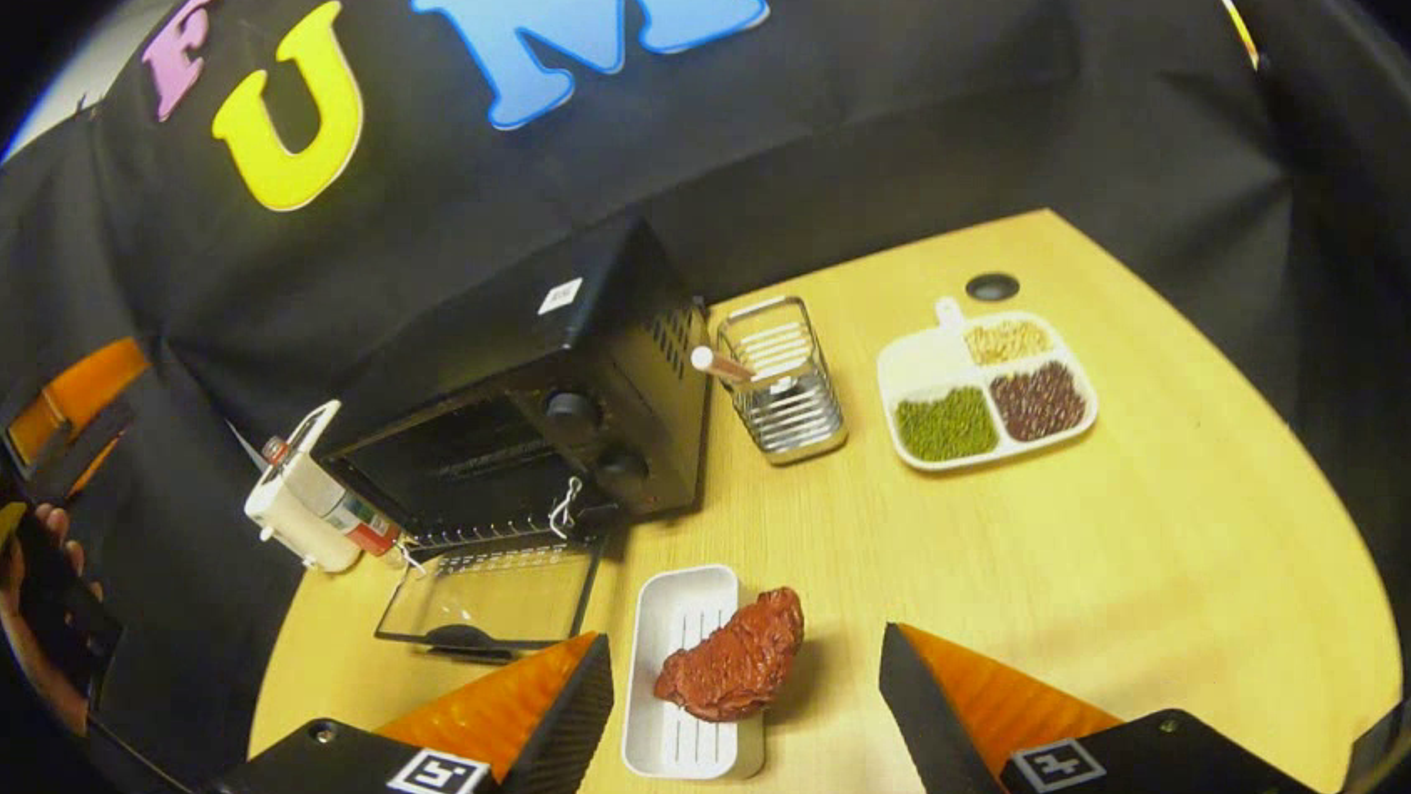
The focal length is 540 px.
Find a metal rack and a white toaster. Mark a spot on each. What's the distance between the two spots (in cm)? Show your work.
Metal rack: pixel (786, 383), depth ≈ 42.6 cm
White toaster: pixel (298, 503), depth ≈ 49.4 cm
Gap in the image plane ≈ 60.5 cm
Depth gap = 49.4 - 42.6 = 6.8 cm
Straight-line distance = √(gap in the image plane² + depth gap²) = √(60.5² + 6.8²) = 60.9 cm
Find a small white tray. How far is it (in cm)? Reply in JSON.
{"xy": [651, 716], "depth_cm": 27.5}
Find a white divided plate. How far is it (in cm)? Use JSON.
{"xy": [987, 390], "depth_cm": 37.6}
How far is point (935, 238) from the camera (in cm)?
57.5
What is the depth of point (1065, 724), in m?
0.08
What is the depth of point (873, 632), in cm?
28.9
